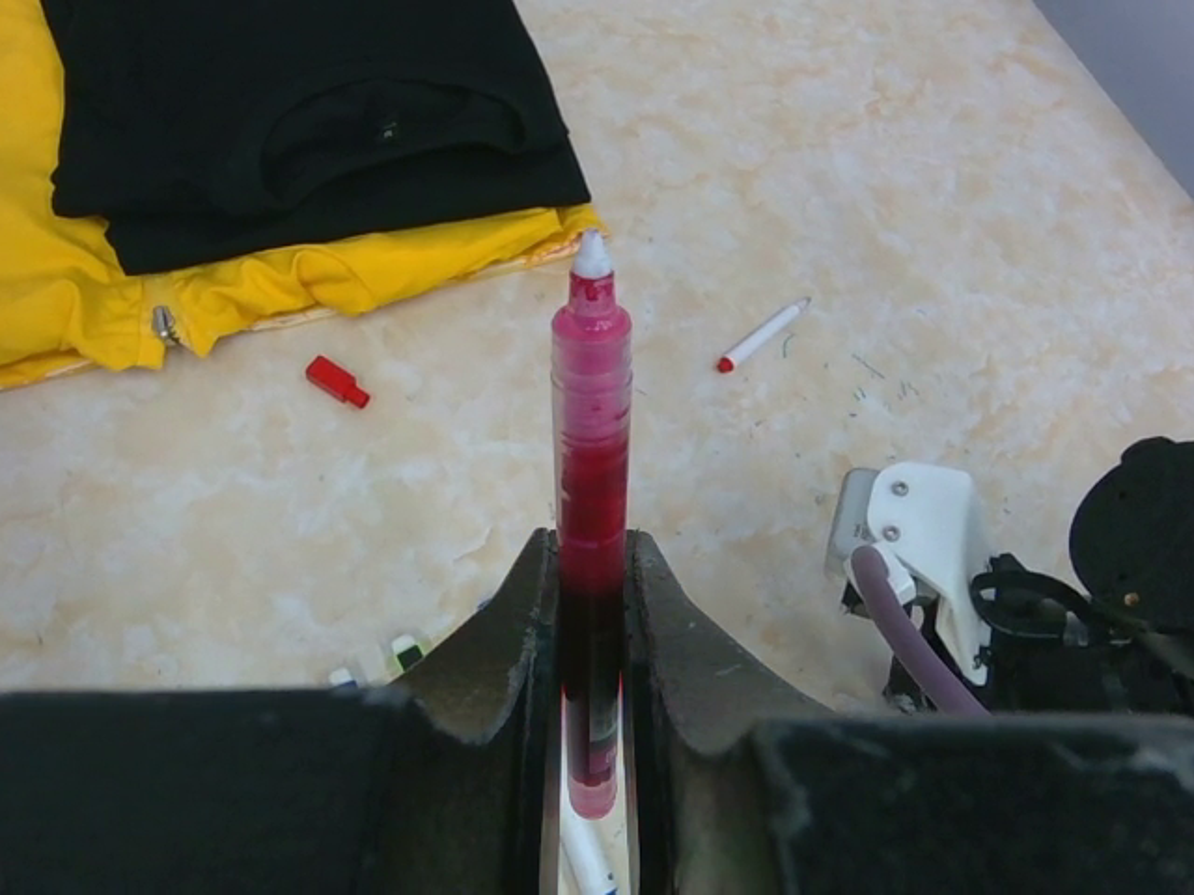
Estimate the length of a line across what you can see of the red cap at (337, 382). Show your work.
Actual size ≈ 3.5 cm
Edges: (310, 364), (367, 402)
Size in the image = √((367 − 310)² + (402 − 364)²) = 69 px
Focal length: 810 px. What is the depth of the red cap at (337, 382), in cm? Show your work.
Distance = focal length × actual size ÷ size in the image = 810 × 3.5 ÷ 69 = 41.1 cm
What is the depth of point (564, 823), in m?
0.360
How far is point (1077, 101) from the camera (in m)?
0.668
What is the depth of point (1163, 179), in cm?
65.0
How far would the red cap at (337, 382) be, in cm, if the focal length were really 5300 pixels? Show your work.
Distance = focal length × actual size ÷ size in the image = 5300 × 3.5 ÷ 69 = 268.8 cm
